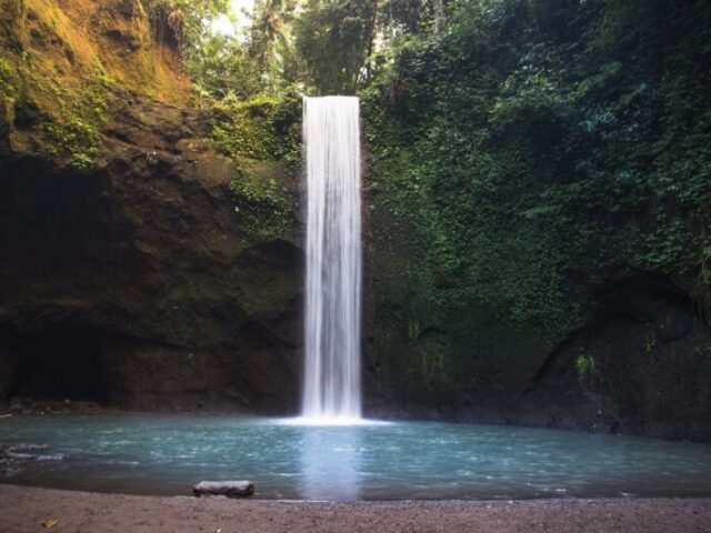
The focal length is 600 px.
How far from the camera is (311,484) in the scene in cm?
600

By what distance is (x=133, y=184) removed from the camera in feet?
48.5

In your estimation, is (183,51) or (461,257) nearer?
(461,257)

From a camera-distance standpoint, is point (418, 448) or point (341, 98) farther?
point (341, 98)

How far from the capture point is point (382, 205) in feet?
49.7

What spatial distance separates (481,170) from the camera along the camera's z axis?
14211 mm

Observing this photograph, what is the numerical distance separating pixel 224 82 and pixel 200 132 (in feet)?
18.1

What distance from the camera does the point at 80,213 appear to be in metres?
14.8

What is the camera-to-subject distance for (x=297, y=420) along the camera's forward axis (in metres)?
13.3

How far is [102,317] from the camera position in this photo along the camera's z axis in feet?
49.7

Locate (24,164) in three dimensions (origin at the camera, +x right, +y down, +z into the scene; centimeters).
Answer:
(-742, -228, 1348)

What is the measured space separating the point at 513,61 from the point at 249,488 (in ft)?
41.8

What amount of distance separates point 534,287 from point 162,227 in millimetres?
9098

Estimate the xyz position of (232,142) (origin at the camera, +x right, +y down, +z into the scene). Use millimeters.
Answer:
(-3270, -3300, 16000)

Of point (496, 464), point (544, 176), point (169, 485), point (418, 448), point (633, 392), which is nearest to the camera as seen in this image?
point (169, 485)

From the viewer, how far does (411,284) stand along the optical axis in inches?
556

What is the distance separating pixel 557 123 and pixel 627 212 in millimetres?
2613

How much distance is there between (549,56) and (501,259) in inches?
195

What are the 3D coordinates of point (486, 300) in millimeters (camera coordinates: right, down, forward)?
(2871, 745, 13211)

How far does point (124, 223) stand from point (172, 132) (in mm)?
2684

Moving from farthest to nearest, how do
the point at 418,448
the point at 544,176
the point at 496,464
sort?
1. the point at 544,176
2. the point at 418,448
3. the point at 496,464

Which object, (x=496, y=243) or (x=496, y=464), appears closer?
(x=496, y=464)

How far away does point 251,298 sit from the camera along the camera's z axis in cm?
1495
